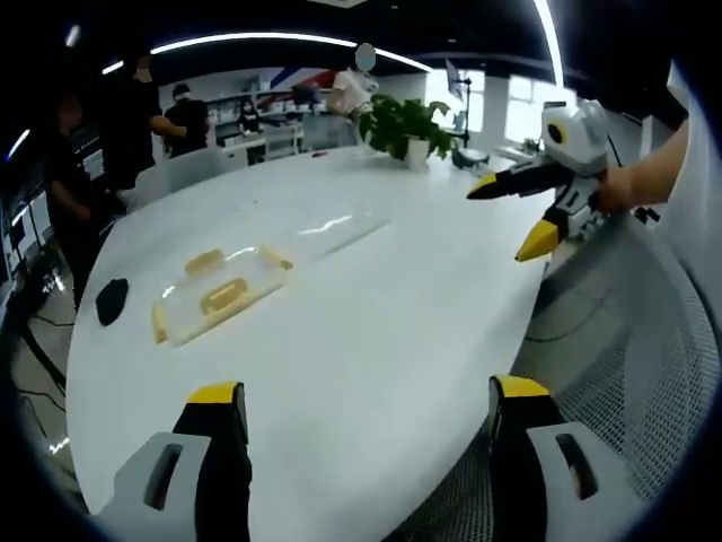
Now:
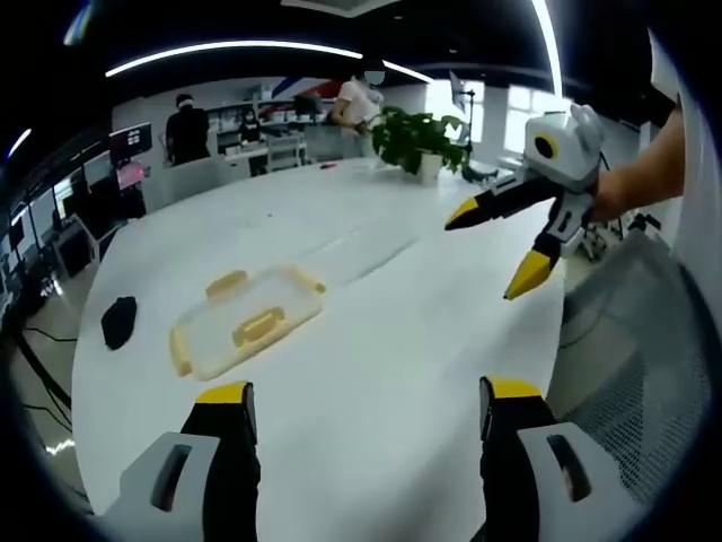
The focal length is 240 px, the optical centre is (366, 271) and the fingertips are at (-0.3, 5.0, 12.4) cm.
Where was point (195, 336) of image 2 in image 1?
[171, 308]
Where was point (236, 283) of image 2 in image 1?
[212, 262]
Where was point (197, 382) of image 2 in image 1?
[172, 348]
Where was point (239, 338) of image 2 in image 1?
[205, 306]
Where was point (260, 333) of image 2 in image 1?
[224, 302]
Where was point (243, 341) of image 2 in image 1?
[208, 309]
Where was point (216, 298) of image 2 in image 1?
[193, 275]
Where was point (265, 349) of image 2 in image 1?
[231, 317]
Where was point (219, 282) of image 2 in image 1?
[196, 261]
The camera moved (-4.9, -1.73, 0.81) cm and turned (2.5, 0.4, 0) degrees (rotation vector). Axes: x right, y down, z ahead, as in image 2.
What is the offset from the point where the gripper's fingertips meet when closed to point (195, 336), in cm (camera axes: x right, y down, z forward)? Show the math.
In image 1: (171, 308)
Lens distortion: too large to triangulate
Estimated depth ≈ 21.8 cm
Right of the camera ≈ -19.9 cm
Down from the camera ≈ 7.5 cm
Offset = (right, down, depth) - fingertips = (-19.9, 7.5, 21.8) - (-0.3, 5.0, 12.4) = (-19.6, 2.5, 9.4) cm
Between the fingers? no
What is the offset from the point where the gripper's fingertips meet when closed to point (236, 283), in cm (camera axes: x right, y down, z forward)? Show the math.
In image 1: (212, 262)
Lens distortion: too large to triangulate
Estimated depth ≈ 27.3 cm
Right of the camera ≈ -16.6 cm
Down from the camera ≈ 1.6 cm
Offset = (right, down, depth) - fingertips = (-16.6, 1.6, 27.3) - (-0.3, 5.0, 12.4) = (-16.3, -3.4, 14.9) cm
Between the fingers? no
